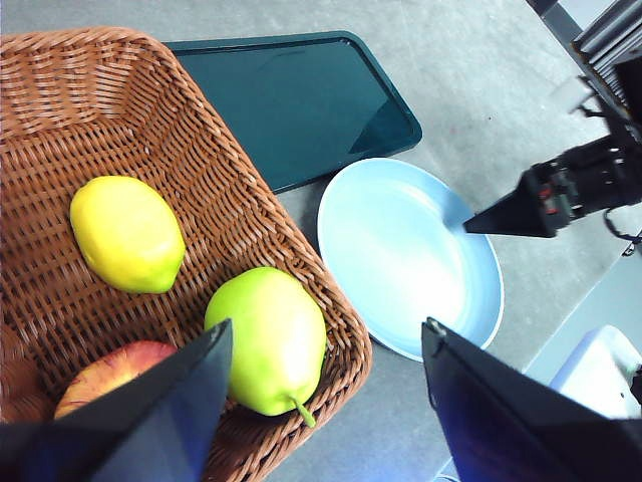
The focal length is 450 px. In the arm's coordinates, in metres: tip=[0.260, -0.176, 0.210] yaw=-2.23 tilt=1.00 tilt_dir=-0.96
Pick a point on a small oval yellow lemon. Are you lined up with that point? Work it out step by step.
Small oval yellow lemon: pixel (127, 232)
Where the gripper would land, going straight down: (191, 454)
Error right in the image ≈ -0.064 m
Error up in the image ≈ 0.101 m
Image right, in the arm's axes = (cos(yaw), sin(yaw)) = (cos(-2.23), sin(-2.23)) = (-0.612, -0.790)
Image up, in the arm's axes = (-sin(yaw), cos(yaw)) = (0.790, -0.612)
Move = error right * image right + error up * image up = -0.064 * (-0.612, -0.790) + 0.101 * (0.790, -0.612) = (0.119, -0.011) m
Goal = tip + move = (0.260, -0.176) + (0.119, -0.011) = (0.379, -0.187) m
Length of the move = sqrt(0.119^2 + (-0.011)^2) = 0.120 m
Lined up (within 0.02 m)? 0.120 >= 0.02, so no
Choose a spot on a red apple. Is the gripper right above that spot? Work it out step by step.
Red apple: pixel (110, 374)
Where the gripper would land, going straight down: (191, 454)
Error right in the image ≈ -0.054 m
Error up in the image ≈ 0.023 m
Image right, in the arm's axes = (cos(yaw), sin(yaw)) = (cos(-2.23), sin(-2.23)) = (-0.612, -0.790)
Image up, in the arm's axes = (-sin(yaw), cos(yaw)) = (0.790, -0.612)
Move = error right * image right + error up * image up = -0.054 * (-0.612, -0.790) + 0.023 * (0.790, -0.612) = (0.051, 0.029) m
Goal = tip + move = (0.260, -0.176) + (0.051, 0.029) = (0.311, -0.147) m
Length of the move = sqrt(0.051^2 + 0.029^2) = 0.059 m
Lined up (within 0.02 m)? 0.059 >= 0.02, so no
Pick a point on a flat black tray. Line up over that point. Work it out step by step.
Flat black tray: pixel (291, 101)
Where the gripper would land, going straight down: (191, 454)
Error right in the image ≈ 0.042 m
Error up in the image ≈ 0.316 m
Image right, in the arm's axes = (cos(yaw), sin(yaw)) = (cos(-2.23), sin(-2.23)) = (-0.612, -0.790)
Image up, in the arm's axes = (-sin(yaw), cos(yaw)) = (0.790, -0.612)
Move = error right * image right + error up * image up = 0.042 * (-0.612, -0.790) + 0.316 * (0.790, -0.612) = (0.224, -0.227) m
Goal = tip + move = (0.260, -0.176) + (0.224, -0.227) = (0.484, -0.403) m
Length of the move = sqrt(0.224^2 + (-0.227)^2) = 0.319 m
Lined up before the move (within 0.02 m)? 0.319 >= 0.02, so no
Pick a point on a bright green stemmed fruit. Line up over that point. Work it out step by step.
Bright green stemmed fruit: pixel (269, 336)
Where the gripper would land, going straight down: (191, 454)
Error right in the image ≈ 0.018 m
Error up in the image ≈ 0.048 m
Image right, in the arm's axes = (cos(yaw), sin(yaw)) = (cos(-2.23), sin(-2.23)) = (-0.612, -0.790)
Image up, in the arm's axes = (-sin(yaw), cos(yaw)) = (0.790, -0.612)
Move = error right * image right + error up * image up = 0.018 * (-0.612, -0.790) + 0.048 * (0.790, -0.612) = (0.027, -0.044) m
Goal = tip + move = (0.260, -0.176) + (0.027, -0.044) = (0.287, -0.220) m
Length of the move = sqrt(0.027^2 + (-0.044)^2) = 0.052 m
Lined up before the move (within 0.02 m)? 0.052 >= 0.02, so no
